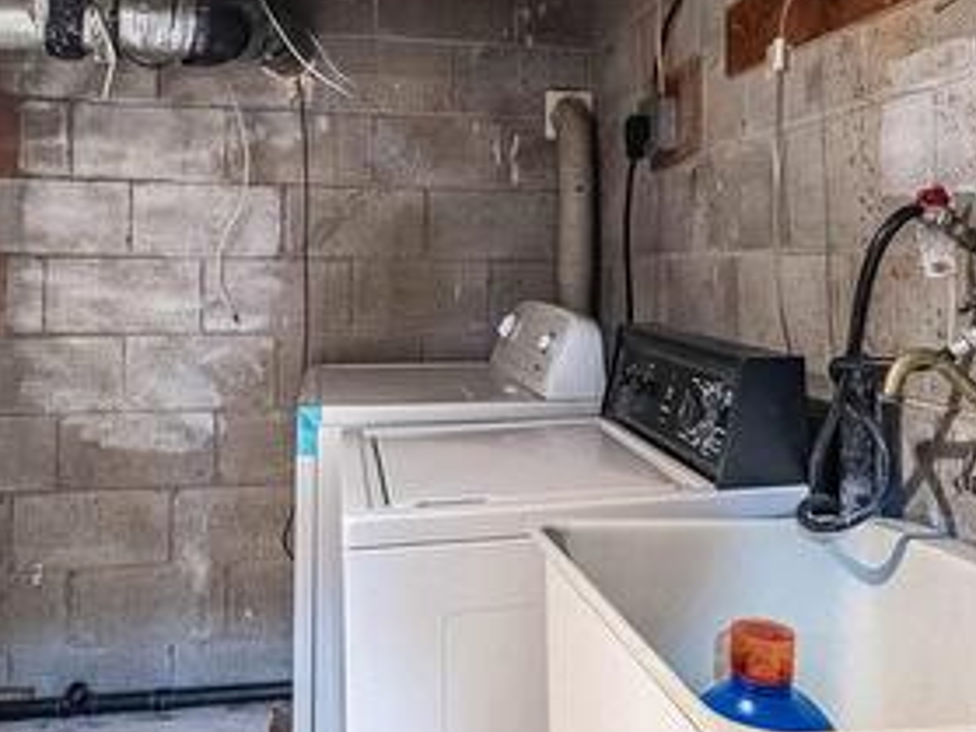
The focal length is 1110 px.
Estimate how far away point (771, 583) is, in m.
1.275
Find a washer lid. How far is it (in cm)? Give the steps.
Location: (515, 464)
Endpoints: (376, 464), (673, 467)
Apparent size = √((673 - 376)² + (467 - 464)²) = 297 px
Physical size ≈ 39.8 cm
Depth = focal length · physical size / apparent size = 1110 · 39.8 / 297 = 148.7 cm
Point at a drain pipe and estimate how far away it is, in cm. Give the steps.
Location: (575, 204)
Endpoints: (575, 99), (582, 313)
Apparent size = √((582 - 575)² + (313 - 99)²) = 214 px
Physical size ≈ 48.6 cm
Depth = focal length · physical size / apparent size = 1110 · 48.6 / 214 = 252.1 cm
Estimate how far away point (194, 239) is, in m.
2.497
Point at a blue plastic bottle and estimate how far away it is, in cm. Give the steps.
Location: (764, 681)
Endpoints: (736, 621), (792, 730)
Apparent size = √((792 - 736)² + (730 - 621)²) = 123 px
Physical size ≈ 10.9 cm
Depth = focal length · physical size / apparent size = 1110 · 10.9 / 123 = 98.4 cm
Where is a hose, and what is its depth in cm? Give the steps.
Location: (855, 401)
Endpoints: (830, 534), (897, 208)
Apparent size = √((897 - 830)² + (534 - 208)²) = 333 px
Physical size ≈ 38.8 cm
Depth = focal length · physical size / apparent size = 1110 · 38.8 / 333 = 129.3 cm
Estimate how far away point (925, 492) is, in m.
1.321
